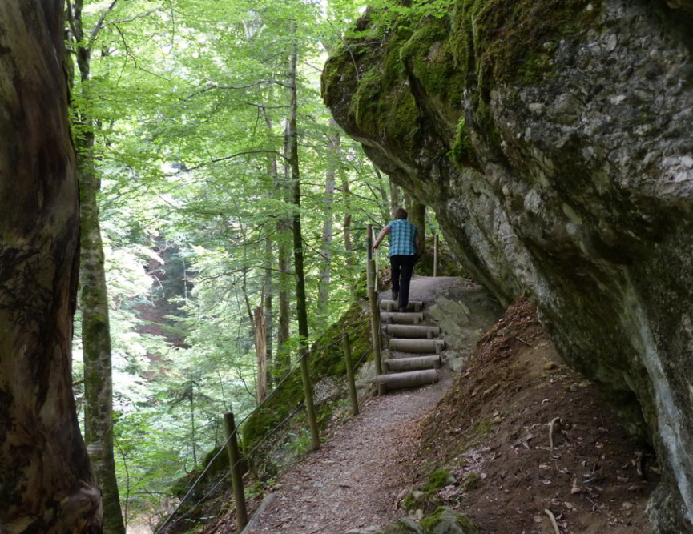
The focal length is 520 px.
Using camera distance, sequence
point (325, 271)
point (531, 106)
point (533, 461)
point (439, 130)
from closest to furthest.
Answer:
point (531, 106), point (533, 461), point (439, 130), point (325, 271)

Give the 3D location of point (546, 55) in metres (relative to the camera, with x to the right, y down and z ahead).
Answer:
(1.04, -1.09, 2.68)

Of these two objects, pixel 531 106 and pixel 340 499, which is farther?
pixel 340 499

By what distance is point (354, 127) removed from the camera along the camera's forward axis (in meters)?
9.85

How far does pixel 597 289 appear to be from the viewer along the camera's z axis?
10.4ft

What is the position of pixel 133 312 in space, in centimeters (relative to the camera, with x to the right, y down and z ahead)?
(-1120, 240, 2727)

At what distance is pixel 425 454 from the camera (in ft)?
18.5

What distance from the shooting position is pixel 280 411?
9.95 metres

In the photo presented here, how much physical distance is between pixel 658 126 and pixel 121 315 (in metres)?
20.5

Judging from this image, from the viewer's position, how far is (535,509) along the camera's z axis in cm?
367

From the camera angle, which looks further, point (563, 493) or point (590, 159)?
point (563, 493)

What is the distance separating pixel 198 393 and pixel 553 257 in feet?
36.8

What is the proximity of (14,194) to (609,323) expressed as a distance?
3.36 metres

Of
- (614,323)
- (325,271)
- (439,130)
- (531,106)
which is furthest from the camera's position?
(325,271)

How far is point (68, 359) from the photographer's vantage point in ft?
8.37

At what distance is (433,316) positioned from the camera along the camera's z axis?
10.5m

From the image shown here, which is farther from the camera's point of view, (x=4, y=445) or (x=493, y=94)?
(x=493, y=94)

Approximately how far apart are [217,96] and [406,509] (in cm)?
825

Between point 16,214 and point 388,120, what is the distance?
6981mm

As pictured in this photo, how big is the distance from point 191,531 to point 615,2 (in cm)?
729

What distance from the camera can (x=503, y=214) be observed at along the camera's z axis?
6414 millimetres

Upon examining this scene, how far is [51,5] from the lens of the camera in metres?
2.62

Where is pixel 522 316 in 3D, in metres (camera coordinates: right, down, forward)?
(2.30, 0.65, 6.76)
